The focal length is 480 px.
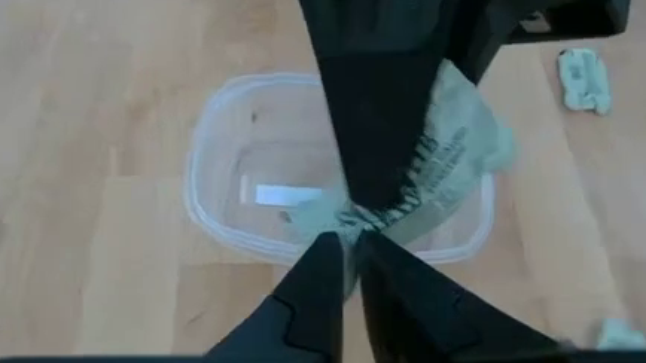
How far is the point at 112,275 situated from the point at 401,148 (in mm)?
189

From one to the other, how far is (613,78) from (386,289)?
326 millimetres

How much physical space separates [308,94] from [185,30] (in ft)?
0.363

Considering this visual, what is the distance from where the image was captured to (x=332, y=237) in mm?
104

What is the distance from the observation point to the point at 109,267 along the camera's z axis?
0.786 ft

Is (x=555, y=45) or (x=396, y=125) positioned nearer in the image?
(x=396, y=125)

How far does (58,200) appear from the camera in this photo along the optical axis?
0.252 metres

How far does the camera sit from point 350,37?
0.106 m

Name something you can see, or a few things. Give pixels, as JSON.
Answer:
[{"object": "clear tub", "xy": [221, 171]}]

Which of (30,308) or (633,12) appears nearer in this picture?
(30,308)

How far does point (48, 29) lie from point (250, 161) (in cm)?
17.0

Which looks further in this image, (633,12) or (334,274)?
(633,12)

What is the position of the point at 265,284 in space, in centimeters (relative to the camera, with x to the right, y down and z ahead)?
(-2.9, 5.2, 24.4)

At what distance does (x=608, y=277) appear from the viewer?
266mm

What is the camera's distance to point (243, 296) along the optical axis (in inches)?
9.46

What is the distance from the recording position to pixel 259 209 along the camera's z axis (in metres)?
0.261

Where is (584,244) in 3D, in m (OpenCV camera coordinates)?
(0.144, 0.035, 0.274)

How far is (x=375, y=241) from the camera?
10.0 cm
